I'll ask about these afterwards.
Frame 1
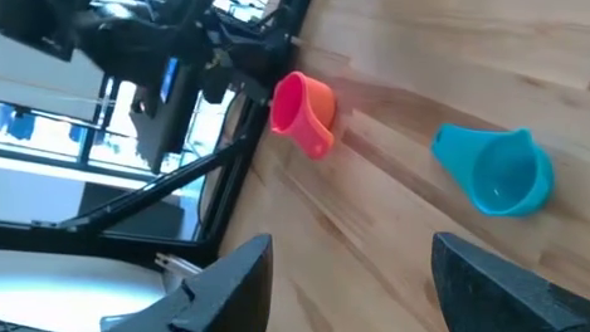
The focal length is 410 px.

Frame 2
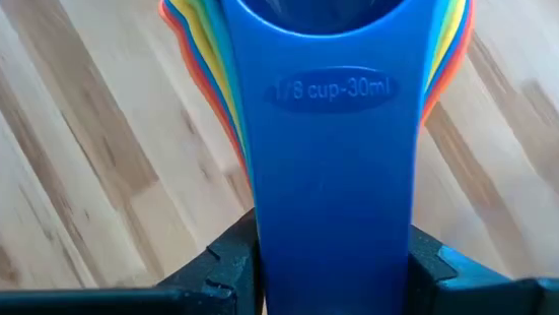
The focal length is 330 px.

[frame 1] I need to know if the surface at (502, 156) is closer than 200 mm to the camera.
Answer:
No.
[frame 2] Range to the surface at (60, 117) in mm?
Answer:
Around 252 mm.
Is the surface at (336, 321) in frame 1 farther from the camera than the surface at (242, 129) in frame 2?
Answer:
Yes.
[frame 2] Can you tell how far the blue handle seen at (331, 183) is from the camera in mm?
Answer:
Around 71 mm.
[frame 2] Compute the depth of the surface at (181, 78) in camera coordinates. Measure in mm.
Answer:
Around 237 mm.
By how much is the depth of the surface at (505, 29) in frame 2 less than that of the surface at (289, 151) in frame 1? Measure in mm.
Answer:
414 mm.
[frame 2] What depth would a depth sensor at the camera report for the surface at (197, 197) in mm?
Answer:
Around 238 mm.
